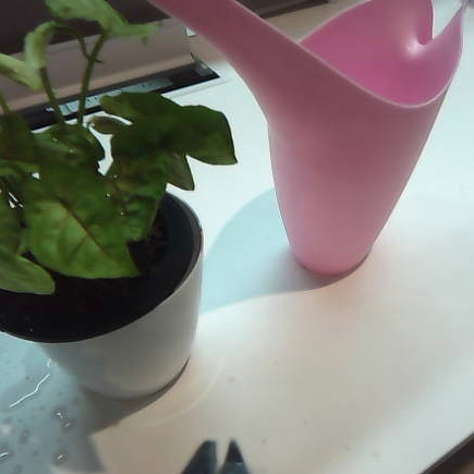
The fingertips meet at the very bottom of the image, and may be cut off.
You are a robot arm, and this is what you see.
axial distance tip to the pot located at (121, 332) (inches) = 6
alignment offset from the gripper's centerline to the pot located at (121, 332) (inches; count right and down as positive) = [-3, 4]
